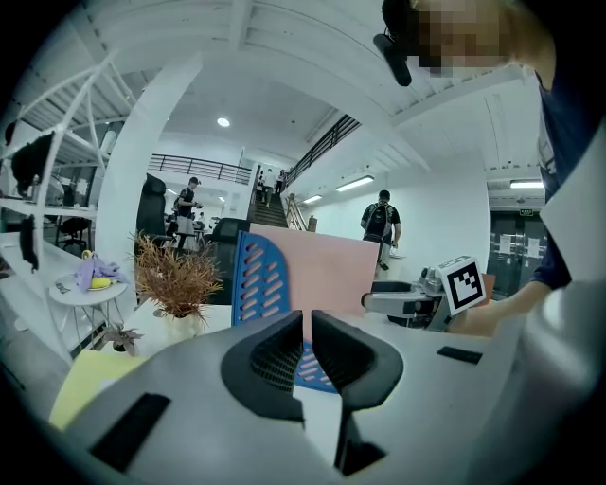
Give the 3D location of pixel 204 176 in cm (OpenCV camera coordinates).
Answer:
(-389.8, -263.9, 470.6)

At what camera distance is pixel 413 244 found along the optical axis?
2.165m

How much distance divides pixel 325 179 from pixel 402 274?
3.009 m

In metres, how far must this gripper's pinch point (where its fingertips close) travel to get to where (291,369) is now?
0.050

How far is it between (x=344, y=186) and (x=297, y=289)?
3.535 metres

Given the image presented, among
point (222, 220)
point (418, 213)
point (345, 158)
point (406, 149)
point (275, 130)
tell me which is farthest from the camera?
point (275, 130)

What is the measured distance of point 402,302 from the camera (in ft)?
0.540

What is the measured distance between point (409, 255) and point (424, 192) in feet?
3.804

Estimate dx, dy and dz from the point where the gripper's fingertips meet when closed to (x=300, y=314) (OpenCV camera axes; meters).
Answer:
(-0.010, 0.000, -0.011)

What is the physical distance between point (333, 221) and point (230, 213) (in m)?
3.825

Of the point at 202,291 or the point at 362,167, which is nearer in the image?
the point at 202,291

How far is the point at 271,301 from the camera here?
0.232 metres

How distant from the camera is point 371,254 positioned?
0.221 metres

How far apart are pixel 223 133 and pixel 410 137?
6.099 m

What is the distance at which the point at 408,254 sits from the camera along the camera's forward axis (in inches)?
87.53

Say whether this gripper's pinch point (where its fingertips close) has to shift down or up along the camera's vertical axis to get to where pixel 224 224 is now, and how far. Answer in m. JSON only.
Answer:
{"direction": "up", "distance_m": 0.170}

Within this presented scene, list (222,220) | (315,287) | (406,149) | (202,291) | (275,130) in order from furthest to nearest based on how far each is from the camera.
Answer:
1. (275,130)
2. (406,149)
3. (222,220)
4. (202,291)
5. (315,287)

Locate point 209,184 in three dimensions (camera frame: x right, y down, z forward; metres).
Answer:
(-3.691, -2.324, 4.811)

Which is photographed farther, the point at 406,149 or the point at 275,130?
the point at 275,130

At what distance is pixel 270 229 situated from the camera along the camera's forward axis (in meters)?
0.238

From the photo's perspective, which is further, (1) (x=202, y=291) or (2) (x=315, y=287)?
(1) (x=202, y=291)

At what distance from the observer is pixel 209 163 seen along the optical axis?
4.737 m

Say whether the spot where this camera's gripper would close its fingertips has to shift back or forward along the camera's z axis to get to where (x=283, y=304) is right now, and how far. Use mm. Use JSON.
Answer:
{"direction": "forward", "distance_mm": 117}

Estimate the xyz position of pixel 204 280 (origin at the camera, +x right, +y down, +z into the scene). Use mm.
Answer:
(-207, 80, 258)

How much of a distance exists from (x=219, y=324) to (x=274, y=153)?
6.843 metres

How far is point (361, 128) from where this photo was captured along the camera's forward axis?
177.1cm

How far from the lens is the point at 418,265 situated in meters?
2.039
